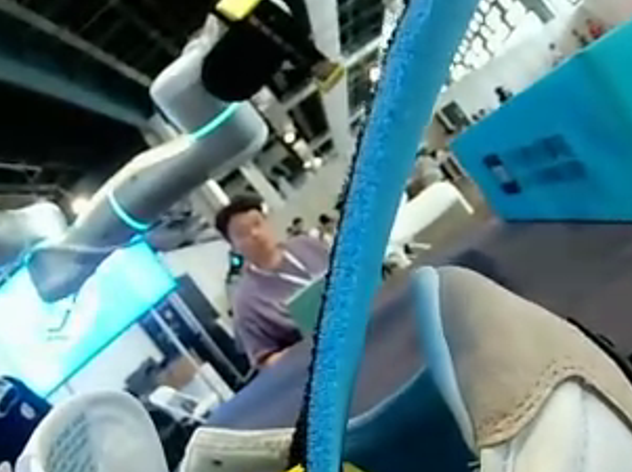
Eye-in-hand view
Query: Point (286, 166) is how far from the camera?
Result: 7.44 meters
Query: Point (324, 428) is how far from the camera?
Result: 0.08 meters
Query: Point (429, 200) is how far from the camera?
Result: 2.18 meters
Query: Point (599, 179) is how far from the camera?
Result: 0.31 meters
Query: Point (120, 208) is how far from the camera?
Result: 0.63 meters
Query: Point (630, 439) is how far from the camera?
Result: 0.07 meters
